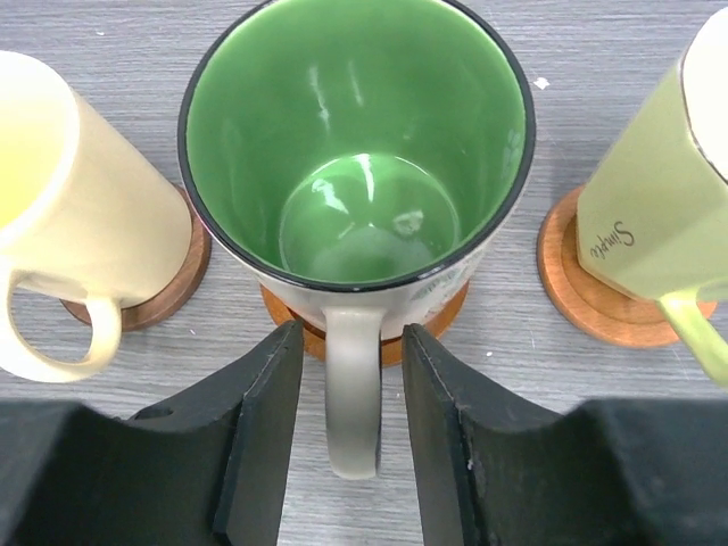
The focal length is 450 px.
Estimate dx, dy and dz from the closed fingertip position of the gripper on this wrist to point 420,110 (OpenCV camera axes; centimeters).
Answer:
(2.5, -7.8, 1.0)

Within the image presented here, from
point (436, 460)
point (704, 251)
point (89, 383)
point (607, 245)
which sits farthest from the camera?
point (89, 383)

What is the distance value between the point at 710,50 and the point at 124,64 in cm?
30.6

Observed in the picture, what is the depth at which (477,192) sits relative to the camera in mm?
153

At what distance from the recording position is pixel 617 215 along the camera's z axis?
0.546 feet

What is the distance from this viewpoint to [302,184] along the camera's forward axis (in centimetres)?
17.9

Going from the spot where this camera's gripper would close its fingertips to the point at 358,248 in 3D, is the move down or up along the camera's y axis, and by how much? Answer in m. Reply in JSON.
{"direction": "up", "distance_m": 0.029}

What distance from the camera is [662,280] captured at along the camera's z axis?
0.546ft

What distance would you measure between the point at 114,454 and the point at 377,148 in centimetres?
15.5

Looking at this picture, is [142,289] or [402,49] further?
[142,289]

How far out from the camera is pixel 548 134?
252 millimetres

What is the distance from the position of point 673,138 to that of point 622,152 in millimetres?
31

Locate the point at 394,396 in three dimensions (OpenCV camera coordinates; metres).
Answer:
(0.018, 0.058, 0.221)

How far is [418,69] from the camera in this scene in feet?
0.486

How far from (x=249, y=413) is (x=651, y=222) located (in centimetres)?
14.4

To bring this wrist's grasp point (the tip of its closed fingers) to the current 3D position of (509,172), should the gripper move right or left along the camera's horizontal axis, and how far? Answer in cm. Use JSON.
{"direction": "right", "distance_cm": 4.3}

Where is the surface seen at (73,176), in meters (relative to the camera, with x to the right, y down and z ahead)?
(-0.099, -0.035, 0.153)

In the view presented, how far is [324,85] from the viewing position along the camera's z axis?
6.23 inches

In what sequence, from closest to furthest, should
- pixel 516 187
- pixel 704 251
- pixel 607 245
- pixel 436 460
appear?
pixel 436 460, pixel 516 187, pixel 704 251, pixel 607 245

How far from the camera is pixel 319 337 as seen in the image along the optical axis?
22.0cm

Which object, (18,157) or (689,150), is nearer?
(689,150)

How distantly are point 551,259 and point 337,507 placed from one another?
160 millimetres

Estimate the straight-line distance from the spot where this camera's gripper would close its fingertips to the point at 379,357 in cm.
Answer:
2.8

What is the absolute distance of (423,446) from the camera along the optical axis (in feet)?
0.323

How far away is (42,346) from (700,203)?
0.298 meters

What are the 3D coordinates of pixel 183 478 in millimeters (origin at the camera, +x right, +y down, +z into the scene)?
(-22, 25, 55)

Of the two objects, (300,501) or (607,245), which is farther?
(300,501)
